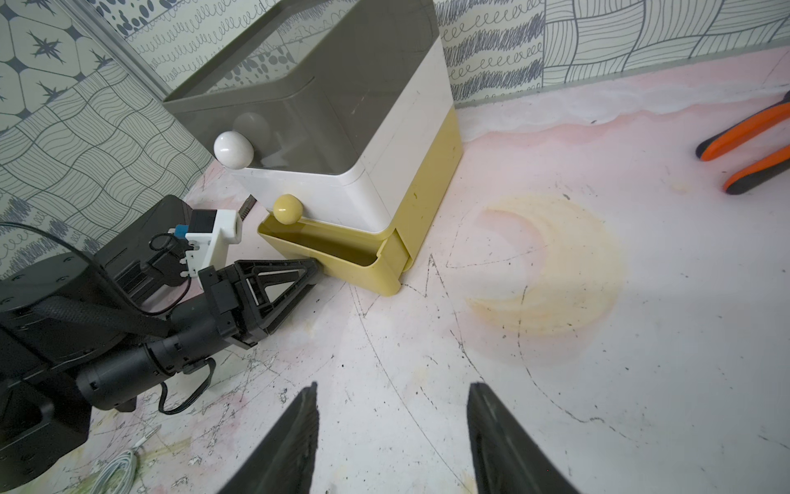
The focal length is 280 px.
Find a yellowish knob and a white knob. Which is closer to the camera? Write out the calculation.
Yellowish knob: at (289, 210), depth: about 27.3 cm
White knob: at (234, 151), depth: about 22.2 cm
Compare the depths: 22.2 < 27.3
Closer: white knob
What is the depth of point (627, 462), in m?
0.18
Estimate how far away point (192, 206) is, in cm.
62.7
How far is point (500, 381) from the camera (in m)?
0.23
